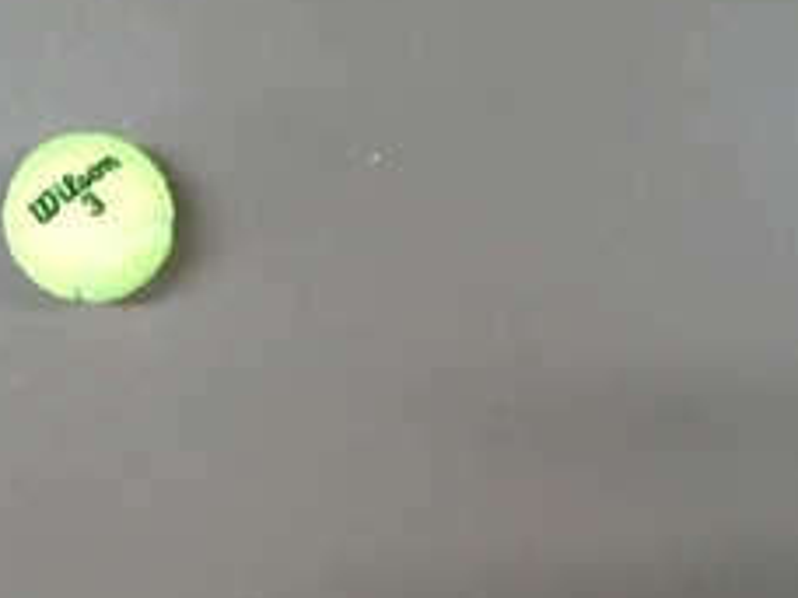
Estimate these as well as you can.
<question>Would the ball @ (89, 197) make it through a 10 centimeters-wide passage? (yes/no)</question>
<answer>Yes</answer>
